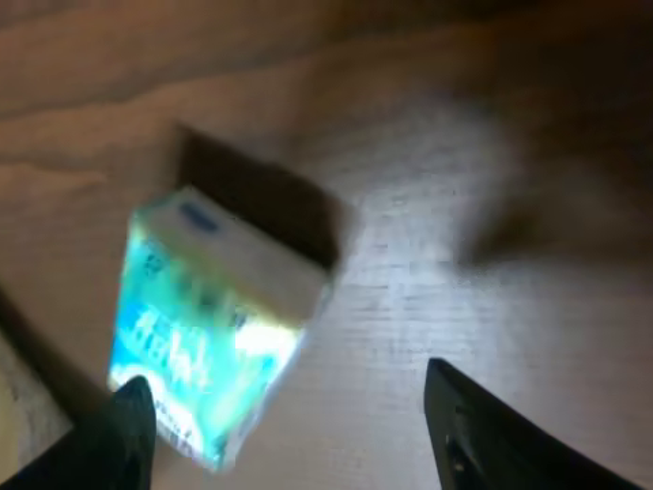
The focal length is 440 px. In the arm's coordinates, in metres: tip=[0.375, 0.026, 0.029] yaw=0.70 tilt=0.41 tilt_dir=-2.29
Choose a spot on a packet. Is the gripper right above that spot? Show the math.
Packet: pixel (222, 293)
Where the gripper would land: (332, 301)
Gap right in the picture ≈ -0.018 m
Gap up in the picture ≈ 0.017 m
Picture right, in the arm's axes = (cos(yaw), sin(yaw)) = (cos(0.70), sin(0.70)) = (0.765, 0.644)
Picture up, in the arm's axes = (-sin(yaw), cos(yaw)) = (-0.644, 0.765)
Move = gap right × picture right + gap up × picture up = -0.018 × (0.765, 0.644) + 0.017 × (-0.644, 0.765) = (-0.025, 0.001) m
Target = tip + move = (0.375, 0.026) + (-0.025, 0.001) = (0.350, 0.027) m
Distance to move = √((-0.025)² + 0.001²) = 0.025 m
Lined up (within 0.02 m)? 0.025 ≥ 0.02, so no
